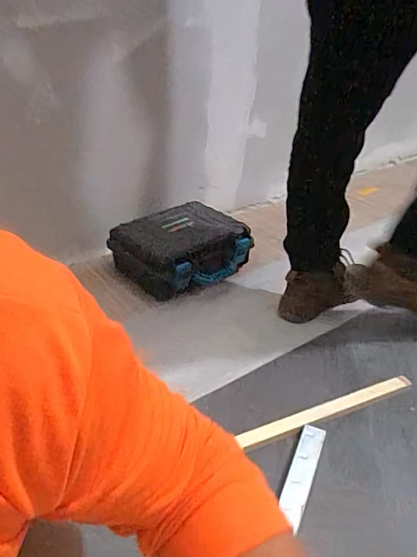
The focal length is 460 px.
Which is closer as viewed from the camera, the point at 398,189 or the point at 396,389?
the point at 396,389

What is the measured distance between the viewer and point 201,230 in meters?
1.26

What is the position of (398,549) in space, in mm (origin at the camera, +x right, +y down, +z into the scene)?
(282, 404, 692)

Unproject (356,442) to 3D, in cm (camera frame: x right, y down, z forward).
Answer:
(26.1, 29.1, 82.7)

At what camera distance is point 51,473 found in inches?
7.93

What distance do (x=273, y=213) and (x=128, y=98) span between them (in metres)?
0.59

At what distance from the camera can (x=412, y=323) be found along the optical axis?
105.6 centimetres

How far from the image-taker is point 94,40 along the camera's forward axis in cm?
133.0

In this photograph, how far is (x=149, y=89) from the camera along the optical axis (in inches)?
57.25

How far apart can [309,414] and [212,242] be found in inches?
21.05

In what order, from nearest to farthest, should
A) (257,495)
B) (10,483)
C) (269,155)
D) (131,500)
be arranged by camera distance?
(10,483), (131,500), (257,495), (269,155)

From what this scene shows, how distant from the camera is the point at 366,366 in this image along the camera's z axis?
3.116 ft

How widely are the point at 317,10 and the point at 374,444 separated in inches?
34.79

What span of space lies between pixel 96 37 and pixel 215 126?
50.1 cm

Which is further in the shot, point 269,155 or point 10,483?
point 269,155

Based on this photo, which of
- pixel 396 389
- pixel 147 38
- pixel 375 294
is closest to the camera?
pixel 396 389

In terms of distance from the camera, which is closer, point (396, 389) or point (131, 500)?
point (131, 500)

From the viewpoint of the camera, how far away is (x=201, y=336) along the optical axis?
3.397 ft

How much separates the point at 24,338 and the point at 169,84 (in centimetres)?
142.1

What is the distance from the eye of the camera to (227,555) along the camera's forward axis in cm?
30.5

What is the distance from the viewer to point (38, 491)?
0.20 m

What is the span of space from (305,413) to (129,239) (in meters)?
0.61

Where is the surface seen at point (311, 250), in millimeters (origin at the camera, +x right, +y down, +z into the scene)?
(235, -63, 1089)
